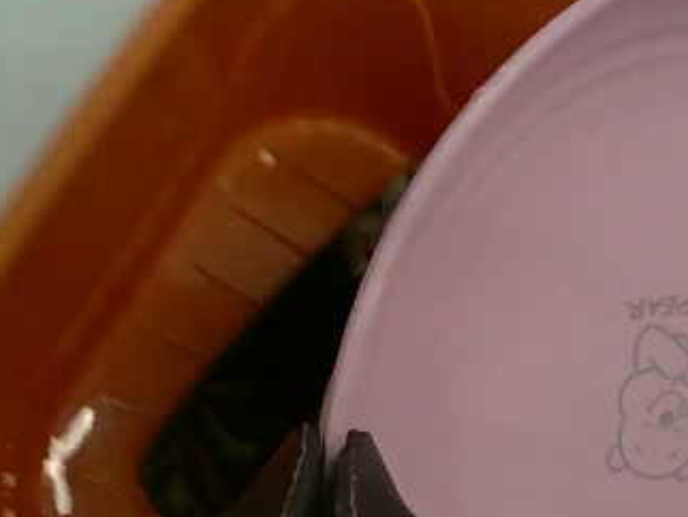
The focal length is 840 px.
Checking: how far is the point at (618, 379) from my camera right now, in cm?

around 15.0 cm

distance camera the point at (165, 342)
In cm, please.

around 34.1 cm

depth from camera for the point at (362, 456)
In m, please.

around 0.126 m

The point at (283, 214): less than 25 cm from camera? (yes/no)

no

